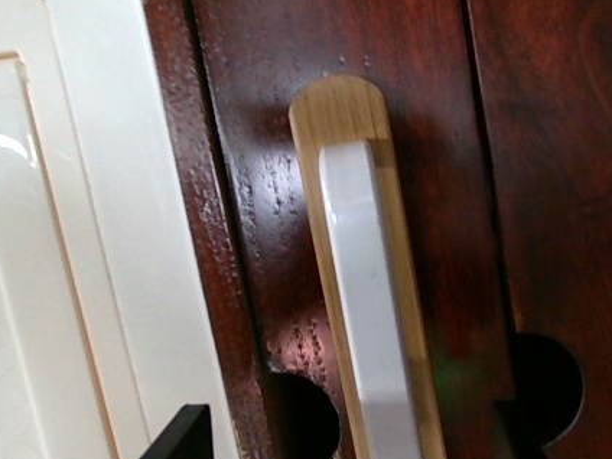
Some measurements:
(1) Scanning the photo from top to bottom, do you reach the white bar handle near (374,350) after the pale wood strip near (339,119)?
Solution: yes
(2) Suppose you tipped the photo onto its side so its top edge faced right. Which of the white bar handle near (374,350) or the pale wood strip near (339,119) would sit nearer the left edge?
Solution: the white bar handle
